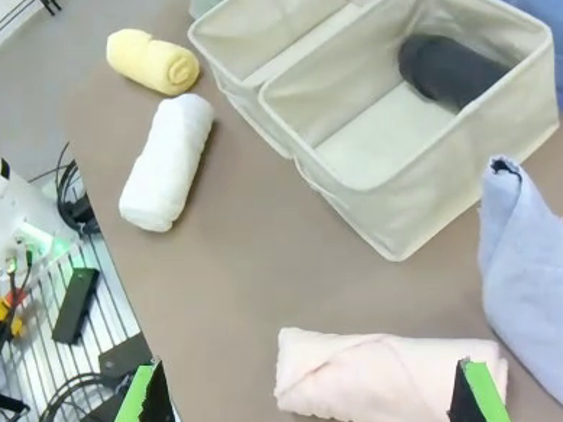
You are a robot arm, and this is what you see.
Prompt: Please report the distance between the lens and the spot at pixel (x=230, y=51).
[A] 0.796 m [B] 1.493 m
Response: A

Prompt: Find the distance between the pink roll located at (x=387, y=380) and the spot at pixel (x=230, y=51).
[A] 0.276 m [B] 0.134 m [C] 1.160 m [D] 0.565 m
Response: D

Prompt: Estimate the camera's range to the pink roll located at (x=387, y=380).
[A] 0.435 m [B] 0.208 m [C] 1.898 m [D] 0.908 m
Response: A

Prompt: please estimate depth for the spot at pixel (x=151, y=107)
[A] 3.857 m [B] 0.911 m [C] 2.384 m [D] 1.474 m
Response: B

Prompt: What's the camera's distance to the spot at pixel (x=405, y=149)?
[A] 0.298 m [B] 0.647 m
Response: B

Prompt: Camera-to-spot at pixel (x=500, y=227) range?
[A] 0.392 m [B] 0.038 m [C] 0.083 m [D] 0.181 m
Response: A

